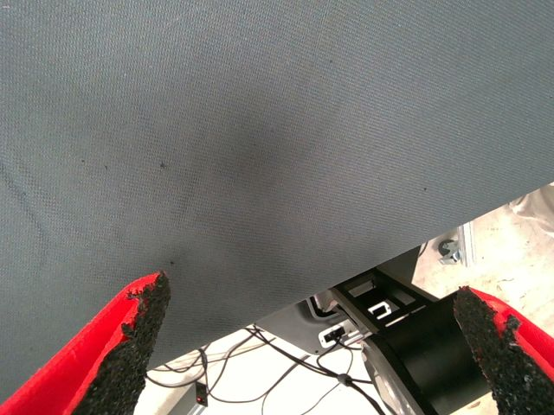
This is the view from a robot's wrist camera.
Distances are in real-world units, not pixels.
The estimated distance from the point at (535, 309) to the point at (419, 303) is 138.7 centimeters.
Between the point at (216, 62) and the point at (535, 309), the more distant from the lens is the point at (535, 309).
Of the point at (107, 104) and the point at (356, 223), nearest the camera position is the point at (107, 104).
Of the point at (201, 277) and the point at (419, 303), the shallower in depth is the point at (201, 277).
